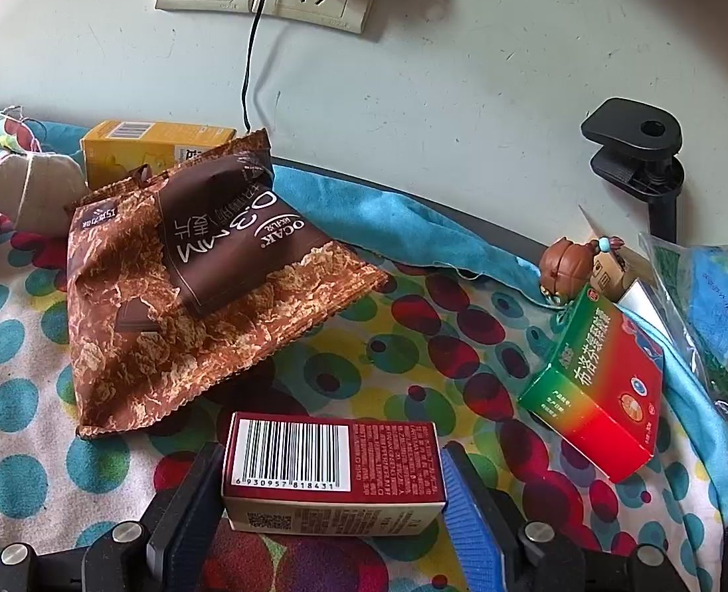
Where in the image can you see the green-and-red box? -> (600, 388)
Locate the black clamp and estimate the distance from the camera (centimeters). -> (639, 155), 23 cm
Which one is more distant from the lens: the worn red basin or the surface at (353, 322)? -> not visible
